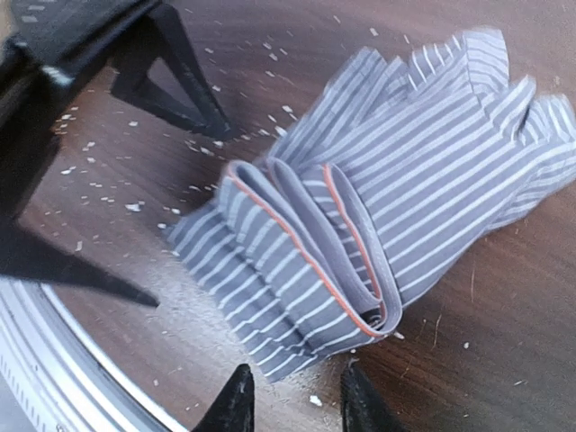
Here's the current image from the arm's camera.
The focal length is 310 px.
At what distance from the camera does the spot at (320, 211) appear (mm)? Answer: 116 mm
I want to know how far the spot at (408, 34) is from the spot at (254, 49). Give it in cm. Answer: 10.3 cm
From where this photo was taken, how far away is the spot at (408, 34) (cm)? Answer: 16.2 cm
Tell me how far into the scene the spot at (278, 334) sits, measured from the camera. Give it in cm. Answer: 11.7 cm
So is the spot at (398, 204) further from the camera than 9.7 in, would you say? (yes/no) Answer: no
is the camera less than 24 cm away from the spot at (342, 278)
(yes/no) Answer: yes
